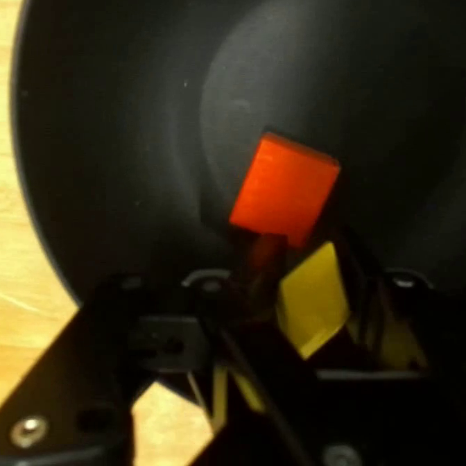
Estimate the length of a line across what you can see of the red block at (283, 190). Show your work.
Real span ≈ 2.8 cm
Opposite edges: (246, 175), (322, 207)
Span in the image = √((322 − 246)² + (207 − 175)²) = 82 px
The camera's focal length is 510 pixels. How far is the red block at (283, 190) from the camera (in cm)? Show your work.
Depth = focal length × real span ÷ span in the image = 510 × 2.8 ÷ 82 = 17.4 cm
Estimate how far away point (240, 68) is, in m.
0.18
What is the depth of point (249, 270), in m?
0.14
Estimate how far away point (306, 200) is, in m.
0.17
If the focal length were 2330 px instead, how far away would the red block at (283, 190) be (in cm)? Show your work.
Depth = focal length × real span ÷ span in the image = 2330 × 2.8 ÷ 82 = 79.6 cm
